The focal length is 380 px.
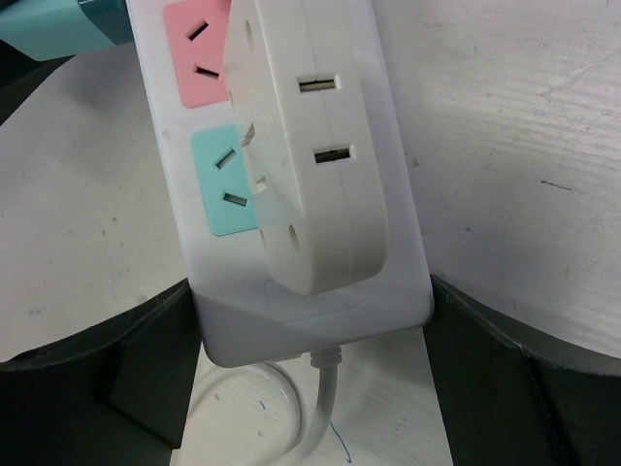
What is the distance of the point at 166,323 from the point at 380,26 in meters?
0.130

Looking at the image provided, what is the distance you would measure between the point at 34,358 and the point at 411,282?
0.099 metres

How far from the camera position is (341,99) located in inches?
3.14

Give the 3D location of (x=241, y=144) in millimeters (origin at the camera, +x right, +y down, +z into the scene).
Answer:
(-24, -29, 118)

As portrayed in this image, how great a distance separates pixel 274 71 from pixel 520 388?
80 millimetres

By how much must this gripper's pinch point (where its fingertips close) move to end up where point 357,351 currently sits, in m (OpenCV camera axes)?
(0.019, 0.032, 0.020)

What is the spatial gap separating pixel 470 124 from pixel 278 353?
0.340ft

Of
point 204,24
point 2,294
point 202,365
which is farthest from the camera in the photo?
point 2,294

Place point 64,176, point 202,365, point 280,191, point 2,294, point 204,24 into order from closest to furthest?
point 280,191 < point 204,24 < point 202,365 < point 64,176 < point 2,294

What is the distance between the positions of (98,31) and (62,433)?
0.443ft

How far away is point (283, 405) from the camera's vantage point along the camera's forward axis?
0.194m

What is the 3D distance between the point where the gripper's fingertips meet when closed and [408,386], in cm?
6.1

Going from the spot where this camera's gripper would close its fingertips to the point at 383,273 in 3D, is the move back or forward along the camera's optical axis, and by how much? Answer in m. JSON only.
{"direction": "back", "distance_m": 0.026}

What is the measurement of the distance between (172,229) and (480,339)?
17.2 cm

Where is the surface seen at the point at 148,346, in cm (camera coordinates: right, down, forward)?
(-4.2, 2.7, 9.5)

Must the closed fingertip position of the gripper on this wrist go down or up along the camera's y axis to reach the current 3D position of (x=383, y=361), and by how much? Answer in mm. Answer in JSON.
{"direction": "down", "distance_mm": 35}

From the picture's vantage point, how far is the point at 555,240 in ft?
0.422

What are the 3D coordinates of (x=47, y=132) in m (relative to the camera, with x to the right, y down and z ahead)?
(-0.182, -0.071, 0.253)

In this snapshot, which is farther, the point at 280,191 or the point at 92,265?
the point at 92,265

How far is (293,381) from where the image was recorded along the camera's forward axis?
0.189 meters

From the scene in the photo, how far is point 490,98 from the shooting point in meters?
0.131

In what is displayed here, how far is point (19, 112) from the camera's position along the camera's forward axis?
0.264m

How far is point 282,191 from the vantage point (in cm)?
9.0

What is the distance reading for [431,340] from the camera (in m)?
0.133

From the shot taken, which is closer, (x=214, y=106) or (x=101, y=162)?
(x=214, y=106)

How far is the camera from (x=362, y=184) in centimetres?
8.2

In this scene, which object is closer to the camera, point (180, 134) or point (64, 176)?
point (180, 134)
